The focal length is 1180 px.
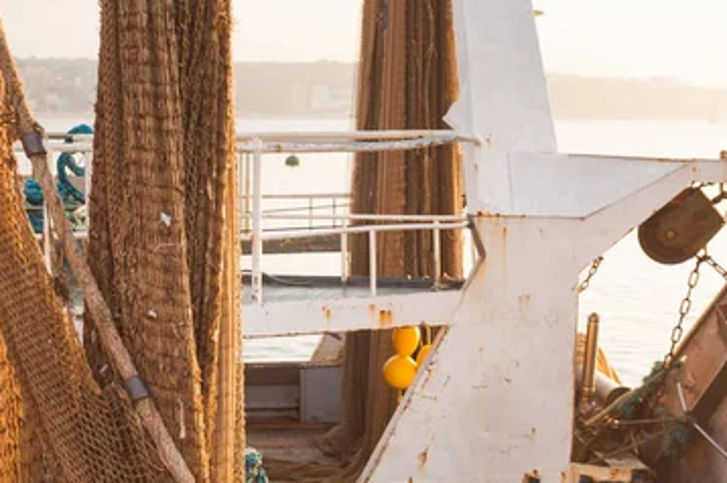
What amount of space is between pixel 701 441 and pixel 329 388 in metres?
2.88

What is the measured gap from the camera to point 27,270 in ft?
10.8

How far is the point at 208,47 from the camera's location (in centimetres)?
325

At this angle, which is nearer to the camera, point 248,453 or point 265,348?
point 248,453

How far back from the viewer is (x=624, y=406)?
7.58 m

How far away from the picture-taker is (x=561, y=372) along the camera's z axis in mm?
6695

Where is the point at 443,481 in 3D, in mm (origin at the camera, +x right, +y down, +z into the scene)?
(446, 1345, 6664)

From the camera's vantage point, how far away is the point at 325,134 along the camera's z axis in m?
6.22

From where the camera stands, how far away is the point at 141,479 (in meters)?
3.15

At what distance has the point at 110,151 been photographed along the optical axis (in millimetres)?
3269

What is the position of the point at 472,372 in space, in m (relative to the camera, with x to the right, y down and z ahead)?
(0.60, 0.73, 6.60)

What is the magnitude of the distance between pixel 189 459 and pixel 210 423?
0.61 feet

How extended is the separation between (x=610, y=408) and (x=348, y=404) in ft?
5.64

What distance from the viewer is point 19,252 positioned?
3.32 metres

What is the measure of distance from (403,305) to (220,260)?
133 inches

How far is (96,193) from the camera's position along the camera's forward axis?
11.0ft

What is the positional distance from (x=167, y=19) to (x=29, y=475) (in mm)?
1369

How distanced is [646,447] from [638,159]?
204 cm

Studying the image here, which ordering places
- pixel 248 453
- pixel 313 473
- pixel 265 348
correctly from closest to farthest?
pixel 248 453, pixel 313 473, pixel 265 348

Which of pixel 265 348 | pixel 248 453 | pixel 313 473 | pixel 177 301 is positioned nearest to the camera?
pixel 177 301

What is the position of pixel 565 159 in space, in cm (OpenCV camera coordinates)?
(115, -47, 680)

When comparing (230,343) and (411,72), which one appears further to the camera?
(411,72)

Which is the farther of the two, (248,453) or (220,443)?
(248,453)
